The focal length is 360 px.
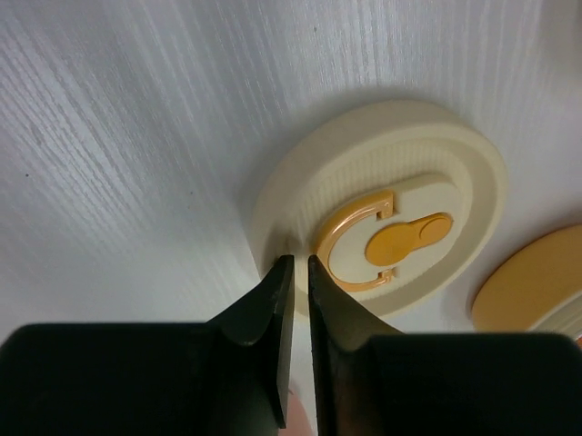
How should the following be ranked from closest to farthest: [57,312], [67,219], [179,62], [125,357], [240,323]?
[125,357] < [240,323] < [179,62] < [67,219] < [57,312]

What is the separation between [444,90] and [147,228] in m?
0.13

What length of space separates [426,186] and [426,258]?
1.86 inches

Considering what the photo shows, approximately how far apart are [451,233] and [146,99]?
0.14m

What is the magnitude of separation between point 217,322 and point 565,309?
198 millimetres

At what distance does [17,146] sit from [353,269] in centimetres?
12.9

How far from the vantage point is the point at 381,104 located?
13.0 centimetres

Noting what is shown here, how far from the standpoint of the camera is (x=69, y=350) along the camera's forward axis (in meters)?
0.03

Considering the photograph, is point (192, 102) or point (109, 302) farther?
point (109, 302)

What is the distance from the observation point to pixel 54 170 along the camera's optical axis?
0.12 m

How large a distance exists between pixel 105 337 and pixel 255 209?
0.11 metres

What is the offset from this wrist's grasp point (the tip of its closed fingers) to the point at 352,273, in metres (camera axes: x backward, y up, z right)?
(-0.010, -0.006, 0.024)

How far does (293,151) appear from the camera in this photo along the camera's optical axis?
13.3 centimetres

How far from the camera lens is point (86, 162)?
4.58 inches

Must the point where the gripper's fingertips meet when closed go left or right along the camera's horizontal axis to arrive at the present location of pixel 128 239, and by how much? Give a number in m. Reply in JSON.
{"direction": "left", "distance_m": 0.067}

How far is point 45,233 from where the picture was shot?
0.419 feet

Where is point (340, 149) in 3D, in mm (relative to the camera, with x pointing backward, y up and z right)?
(-122, 24, 15)

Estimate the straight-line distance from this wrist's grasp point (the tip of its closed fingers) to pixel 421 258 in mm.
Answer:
65

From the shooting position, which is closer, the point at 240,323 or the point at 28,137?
the point at 240,323

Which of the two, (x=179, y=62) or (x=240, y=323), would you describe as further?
(x=179, y=62)

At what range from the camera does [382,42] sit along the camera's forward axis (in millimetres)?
119

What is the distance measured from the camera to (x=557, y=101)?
0.16 metres

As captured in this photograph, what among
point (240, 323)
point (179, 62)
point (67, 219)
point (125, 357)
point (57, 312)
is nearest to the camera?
point (125, 357)

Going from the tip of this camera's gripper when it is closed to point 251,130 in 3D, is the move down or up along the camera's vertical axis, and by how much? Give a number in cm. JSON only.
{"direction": "up", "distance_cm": 5.0}

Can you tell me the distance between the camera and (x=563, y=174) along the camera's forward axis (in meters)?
0.19

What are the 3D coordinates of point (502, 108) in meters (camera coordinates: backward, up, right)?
(-0.150, 0.047, 0.088)

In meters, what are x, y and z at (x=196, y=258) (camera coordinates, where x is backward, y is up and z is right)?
(-0.155, -0.017, -0.043)
